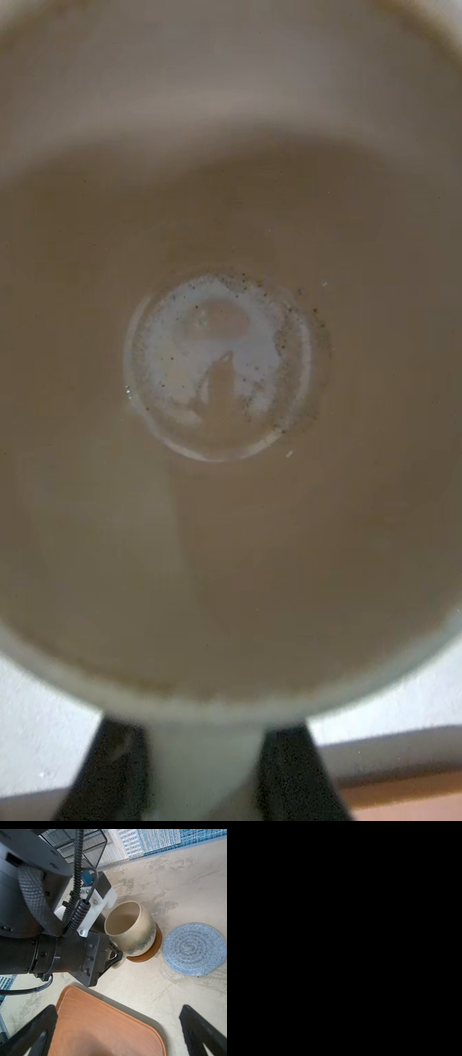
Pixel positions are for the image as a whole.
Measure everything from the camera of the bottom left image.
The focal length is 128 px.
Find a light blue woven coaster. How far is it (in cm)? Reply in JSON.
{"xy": [194, 948], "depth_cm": 24.8}
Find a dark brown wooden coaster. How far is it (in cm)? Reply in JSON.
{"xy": [156, 947], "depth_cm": 28.7}
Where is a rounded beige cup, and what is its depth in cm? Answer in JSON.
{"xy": [132, 927], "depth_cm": 22.0}
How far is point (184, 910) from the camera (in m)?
0.30
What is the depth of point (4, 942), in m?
0.11
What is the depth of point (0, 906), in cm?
8.2
